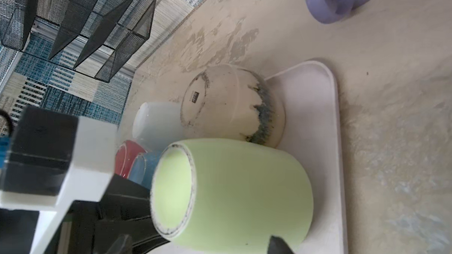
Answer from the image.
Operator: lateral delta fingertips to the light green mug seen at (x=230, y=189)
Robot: Right by 0.019 meters
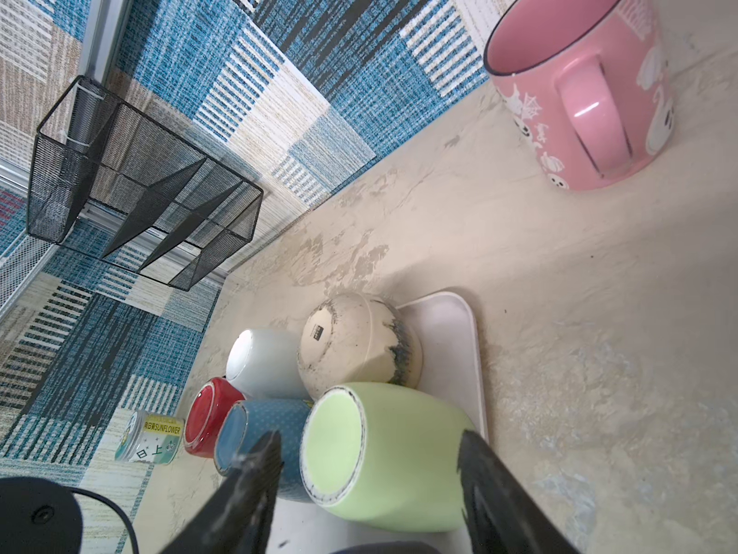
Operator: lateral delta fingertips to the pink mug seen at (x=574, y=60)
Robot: Right by 0.107 meters
